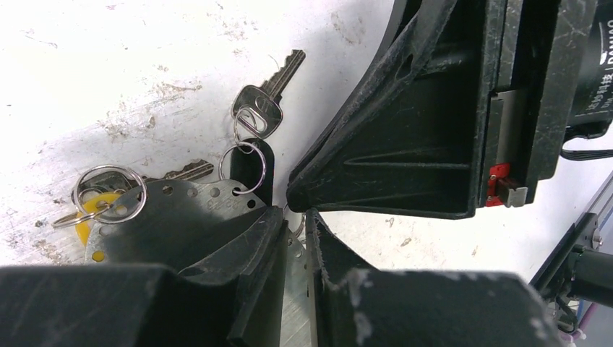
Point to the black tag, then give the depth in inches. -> (249, 165), 6.0 inches
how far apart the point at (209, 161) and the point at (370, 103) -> Roughly 2.9 inches in a straight line.
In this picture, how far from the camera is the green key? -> I don't see any green key in this image.
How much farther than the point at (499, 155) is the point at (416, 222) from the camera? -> Roughly 4.4 inches farther from the camera.
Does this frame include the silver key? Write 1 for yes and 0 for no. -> 1
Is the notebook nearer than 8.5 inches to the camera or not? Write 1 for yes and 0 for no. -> There isn't a notebook in this view.
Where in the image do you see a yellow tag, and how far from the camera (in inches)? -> (83, 233), 4.6 inches
